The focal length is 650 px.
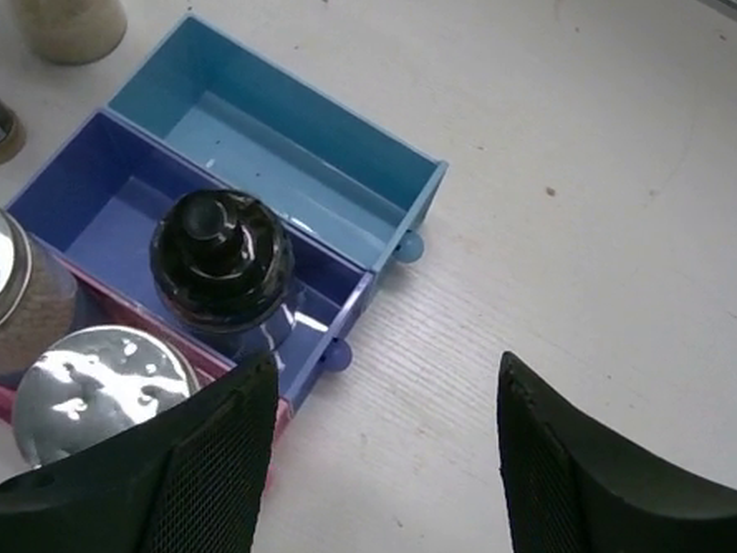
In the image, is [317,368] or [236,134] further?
[236,134]

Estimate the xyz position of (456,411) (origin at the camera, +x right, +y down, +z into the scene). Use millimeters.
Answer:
(52, 80, 380)

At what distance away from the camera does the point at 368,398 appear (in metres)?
0.38

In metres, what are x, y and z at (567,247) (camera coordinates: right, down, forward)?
(0.130, -0.019, 0.418)

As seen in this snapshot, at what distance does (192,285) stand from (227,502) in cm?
17.3

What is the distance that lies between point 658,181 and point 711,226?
0.156ft

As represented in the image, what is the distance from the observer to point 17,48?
43.2cm

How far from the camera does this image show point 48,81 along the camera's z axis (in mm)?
426

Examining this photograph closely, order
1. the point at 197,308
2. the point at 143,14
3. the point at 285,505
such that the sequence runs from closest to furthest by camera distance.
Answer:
the point at 197,308
the point at 285,505
the point at 143,14

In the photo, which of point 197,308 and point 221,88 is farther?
point 221,88

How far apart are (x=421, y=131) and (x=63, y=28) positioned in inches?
8.86

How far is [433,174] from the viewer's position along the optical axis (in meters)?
0.34

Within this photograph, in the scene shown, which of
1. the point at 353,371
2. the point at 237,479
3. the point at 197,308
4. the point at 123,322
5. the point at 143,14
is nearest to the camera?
the point at 237,479

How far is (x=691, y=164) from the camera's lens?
17.55 inches

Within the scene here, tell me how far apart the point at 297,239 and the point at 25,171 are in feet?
0.62

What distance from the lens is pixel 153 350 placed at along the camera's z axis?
8.88 inches

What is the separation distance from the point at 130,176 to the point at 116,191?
0.039 feet

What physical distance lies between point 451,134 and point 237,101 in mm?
140

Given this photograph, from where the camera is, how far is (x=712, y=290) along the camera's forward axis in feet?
1.37

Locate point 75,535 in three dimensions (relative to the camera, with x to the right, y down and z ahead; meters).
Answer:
(-0.028, 0.025, 0.064)

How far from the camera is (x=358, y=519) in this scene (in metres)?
0.36

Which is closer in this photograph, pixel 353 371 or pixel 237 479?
pixel 237 479

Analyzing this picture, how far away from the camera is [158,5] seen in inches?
17.74
